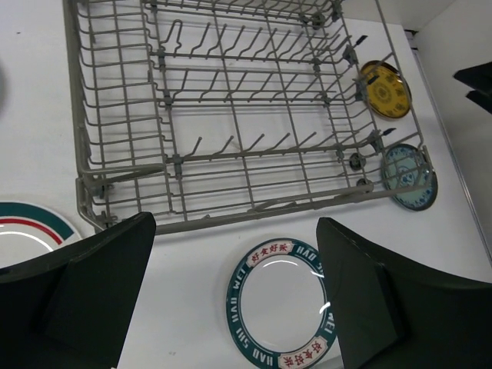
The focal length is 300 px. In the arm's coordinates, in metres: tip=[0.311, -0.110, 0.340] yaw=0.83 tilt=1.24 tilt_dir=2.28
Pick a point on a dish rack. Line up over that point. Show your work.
Dish rack: pixel (223, 113)
Spot straight below the gripper: (165, 266)
Offset right in the picture ≈ 0.073 m
Offset up in the picture ≈ 0.261 m
Picture right, in the arm's axes = (cos(yaw), sin(yaw)) = (cos(0.83), sin(0.83)) = (0.675, 0.738)
Picture up, in the arm's axes = (-sin(yaw), cos(yaw)) = (-0.738, 0.675)
Move = offset right × picture right + offset up × picture up = 0.073 × (0.675, 0.738) + 0.261 × (-0.738, 0.675) = (-0.143, 0.230) m
Goal = tip + move = (0.311, -0.110) + (-0.143, 0.230) = (0.168, 0.120) m
Distance to move = √((-0.143)² + 0.230²) = 0.271 m
Lined up to begin with (within 0.02 m)? 0.271 ≥ 0.02, so no
